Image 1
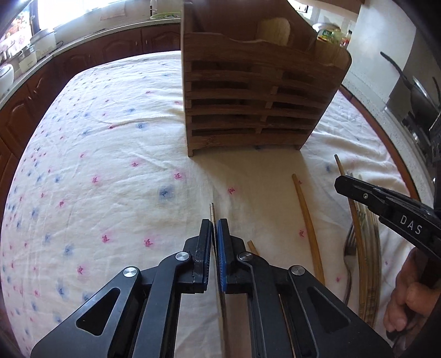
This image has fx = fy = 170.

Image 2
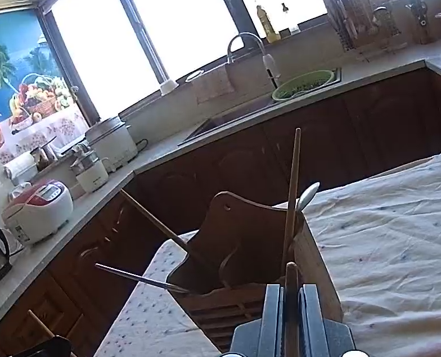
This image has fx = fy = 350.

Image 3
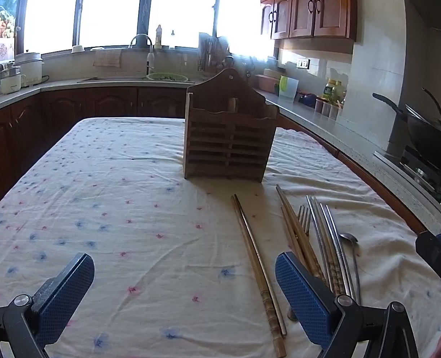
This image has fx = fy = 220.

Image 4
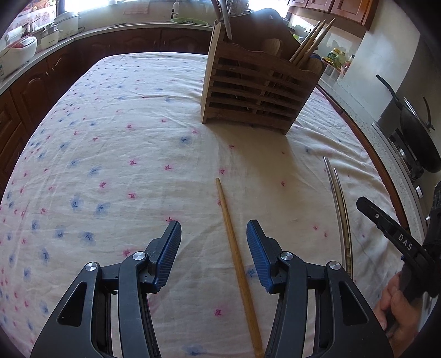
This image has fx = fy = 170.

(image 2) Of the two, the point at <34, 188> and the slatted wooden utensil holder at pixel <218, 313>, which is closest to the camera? the slatted wooden utensil holder at pixel <218, 313>
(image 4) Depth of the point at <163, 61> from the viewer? 35.1 centimetres
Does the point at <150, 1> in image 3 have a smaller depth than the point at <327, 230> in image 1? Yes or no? no
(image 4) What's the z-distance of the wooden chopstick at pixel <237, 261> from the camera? 13.3 centimetres
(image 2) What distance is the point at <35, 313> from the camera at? 103.3 centimetres
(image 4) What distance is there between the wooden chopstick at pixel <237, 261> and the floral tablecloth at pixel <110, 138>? 19.6 centimetres
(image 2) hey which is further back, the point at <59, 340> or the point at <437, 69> the point at <437, 69>
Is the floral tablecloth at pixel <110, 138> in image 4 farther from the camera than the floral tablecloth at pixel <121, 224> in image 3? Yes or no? no
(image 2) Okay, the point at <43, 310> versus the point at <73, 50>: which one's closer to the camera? the point at <43, 310>
